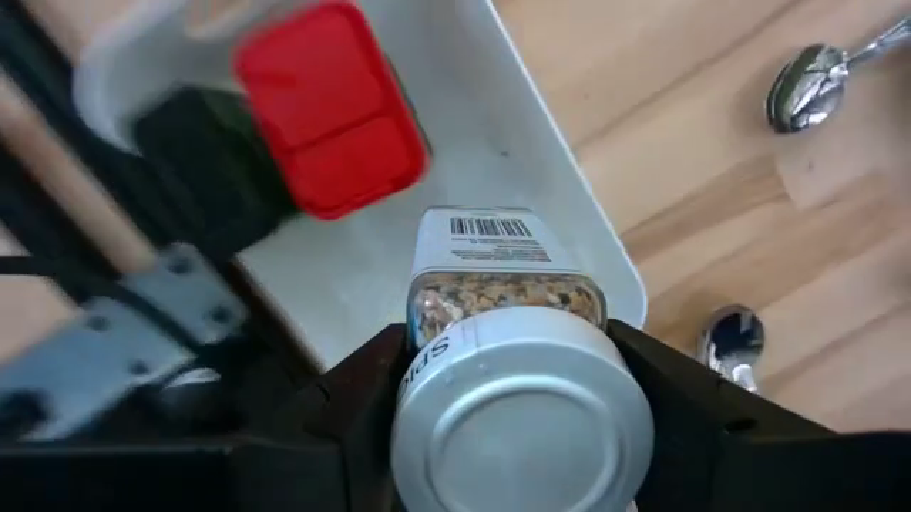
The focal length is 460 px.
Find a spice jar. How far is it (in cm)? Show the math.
Position in the image: (494, 263)
Edge pixels: (412, 281), (571, 261)
Span in the image = √((571 - 412)² + (281 - 261)²) = 160 px
Physical span ≈ 3.7 cm
Depth = focal length · physical span / span in the image = 460 · 3.7 / 160 = 10.6 cm
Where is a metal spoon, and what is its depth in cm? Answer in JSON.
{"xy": [807, 87], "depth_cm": 21.9}
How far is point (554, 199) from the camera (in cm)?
24.9
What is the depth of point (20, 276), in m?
0.25
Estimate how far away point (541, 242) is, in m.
0.12
